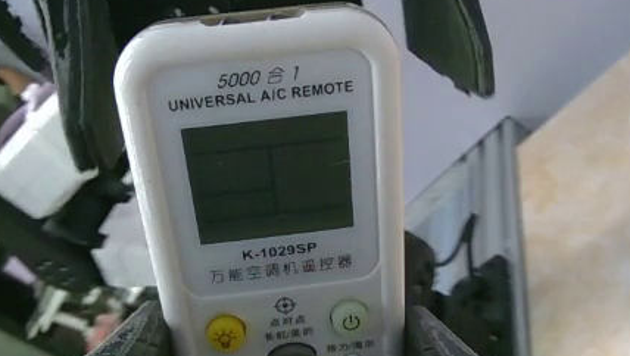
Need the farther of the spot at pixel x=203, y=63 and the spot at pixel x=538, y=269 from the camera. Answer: spot at pixel x=538, y=269
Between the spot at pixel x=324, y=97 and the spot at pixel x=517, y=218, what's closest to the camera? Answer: spot at pixel x=324, y=97
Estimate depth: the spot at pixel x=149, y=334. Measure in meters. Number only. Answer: 0.111
